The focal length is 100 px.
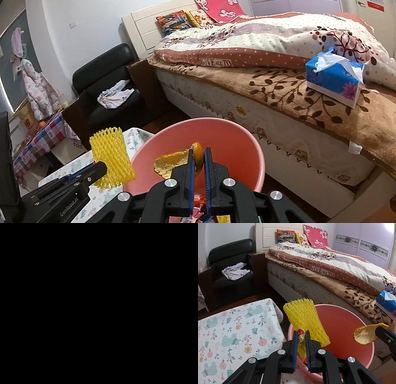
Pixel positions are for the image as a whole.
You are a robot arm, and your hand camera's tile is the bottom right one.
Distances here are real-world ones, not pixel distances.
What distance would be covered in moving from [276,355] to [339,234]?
130.59 inches

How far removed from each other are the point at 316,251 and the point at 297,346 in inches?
36.57

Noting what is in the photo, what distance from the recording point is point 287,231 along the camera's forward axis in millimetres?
1419

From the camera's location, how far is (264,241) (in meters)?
1.36

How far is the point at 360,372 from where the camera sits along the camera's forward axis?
4.5 cm

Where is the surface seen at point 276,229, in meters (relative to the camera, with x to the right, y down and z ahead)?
(-0.402, -1.357, 1.345)

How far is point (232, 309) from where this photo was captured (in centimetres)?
27.7

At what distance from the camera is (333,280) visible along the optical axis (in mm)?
514

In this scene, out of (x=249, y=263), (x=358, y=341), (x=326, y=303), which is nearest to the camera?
(x=358, y=341)

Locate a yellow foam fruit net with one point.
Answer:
[305,319]

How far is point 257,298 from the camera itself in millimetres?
1179

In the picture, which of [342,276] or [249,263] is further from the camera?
[249,263]

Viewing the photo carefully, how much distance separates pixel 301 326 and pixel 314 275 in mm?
509

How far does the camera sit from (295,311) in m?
0.13

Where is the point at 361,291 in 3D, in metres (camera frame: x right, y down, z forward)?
(0.346, -0.075, 0.434)

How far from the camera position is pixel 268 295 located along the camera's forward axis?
1.25 m

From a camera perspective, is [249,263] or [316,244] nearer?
[249,263]

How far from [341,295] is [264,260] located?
1005mm
